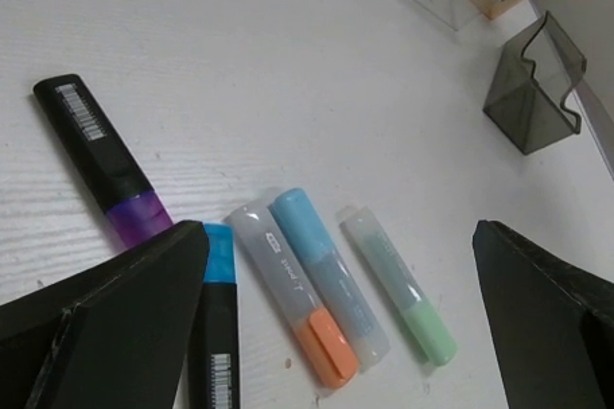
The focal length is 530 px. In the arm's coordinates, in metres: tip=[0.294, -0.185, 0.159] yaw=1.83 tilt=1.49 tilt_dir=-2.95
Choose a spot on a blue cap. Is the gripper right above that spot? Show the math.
Blue cap: at (294, 211)
Where the gripper would land: (148, 343)
Gap right in the image ≈ 0.064 m
Gap up in the image ≈ 0.085 m
Image right, in the arm's axes = (cos(yaw), sin(yaw)) = (cos(1.83), sin(1.83)) = (-0.256, 0.967)
Image up, in the arm's axes = (-sin(yaw), cos(yaw)) = (-0.967, -0.256)
Move = gap right × image right + gap up × image up = 0.064 × (-0.256, 0.967) + 0.085 × (-0.967, -0.256) = (-0.099, 0.040) m
Target = tip + move = (0.294, -0.185) + (-0.099, 0.040) = (0.195, -0.145) m
Length of the move = √((-0.099)² + 0.040²) = 0.107 m
Lined up (within 0.02 m)? 0.107 ≥ 0.02, so no
